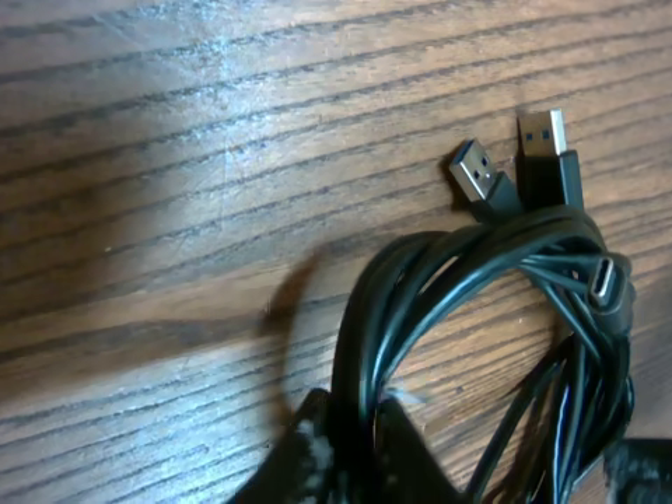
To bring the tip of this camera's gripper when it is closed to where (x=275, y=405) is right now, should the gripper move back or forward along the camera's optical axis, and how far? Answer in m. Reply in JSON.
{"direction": "forward", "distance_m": 0.023}

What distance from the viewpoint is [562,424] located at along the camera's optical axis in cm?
16.3

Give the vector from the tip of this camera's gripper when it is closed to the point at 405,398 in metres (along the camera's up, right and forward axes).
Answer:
(-0.011, 0.017, 0.043)

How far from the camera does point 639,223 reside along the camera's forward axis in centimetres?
17.1

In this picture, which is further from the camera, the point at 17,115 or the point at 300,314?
the point at 300,314

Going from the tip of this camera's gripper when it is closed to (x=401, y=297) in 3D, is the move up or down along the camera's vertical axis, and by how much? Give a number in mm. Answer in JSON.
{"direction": "up", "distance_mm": 24}

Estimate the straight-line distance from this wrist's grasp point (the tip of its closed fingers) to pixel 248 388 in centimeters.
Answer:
3.2

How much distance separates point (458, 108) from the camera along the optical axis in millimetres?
121

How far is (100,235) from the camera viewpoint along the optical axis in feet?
0.301

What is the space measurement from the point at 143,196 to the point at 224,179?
0.054ft

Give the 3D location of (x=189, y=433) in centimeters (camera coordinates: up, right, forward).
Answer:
(-4.3, -3.5, 11.0)

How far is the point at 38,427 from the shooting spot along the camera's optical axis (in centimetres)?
9.5

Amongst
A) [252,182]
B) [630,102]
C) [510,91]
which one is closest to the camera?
[252,182]

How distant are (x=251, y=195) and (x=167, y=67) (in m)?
0.030

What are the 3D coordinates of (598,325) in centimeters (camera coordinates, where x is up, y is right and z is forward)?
(-2.5, 8.8, 14.7)

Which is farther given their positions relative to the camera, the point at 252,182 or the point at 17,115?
the point at 252,182

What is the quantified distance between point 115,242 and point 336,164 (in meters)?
0.051

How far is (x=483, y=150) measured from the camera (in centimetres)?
12.5

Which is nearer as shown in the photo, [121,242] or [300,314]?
[121,242]

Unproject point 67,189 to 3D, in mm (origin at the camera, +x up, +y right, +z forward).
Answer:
(12, -50, 88)

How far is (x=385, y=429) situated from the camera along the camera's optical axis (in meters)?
0.074

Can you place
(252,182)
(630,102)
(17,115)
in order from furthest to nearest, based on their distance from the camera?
(630,102), (252,182), (17,115)

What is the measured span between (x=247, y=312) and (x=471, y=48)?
0.089 meters

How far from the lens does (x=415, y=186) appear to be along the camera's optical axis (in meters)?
0.121

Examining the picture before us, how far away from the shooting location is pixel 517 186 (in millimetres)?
137

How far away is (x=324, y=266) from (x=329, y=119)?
36mm
